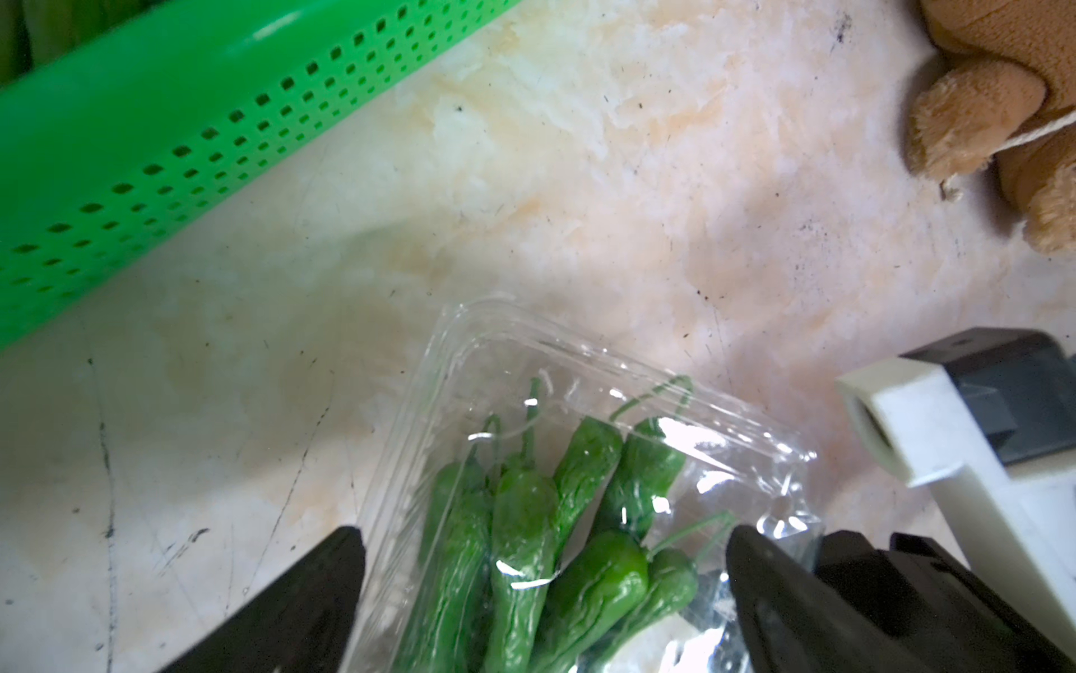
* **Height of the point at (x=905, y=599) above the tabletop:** 69 mm
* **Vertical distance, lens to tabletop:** 167 mm
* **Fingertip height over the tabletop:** 74 mm
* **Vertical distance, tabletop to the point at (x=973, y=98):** 31 mm
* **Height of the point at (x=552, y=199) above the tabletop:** 0 mm
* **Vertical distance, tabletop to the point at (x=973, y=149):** 30 mm
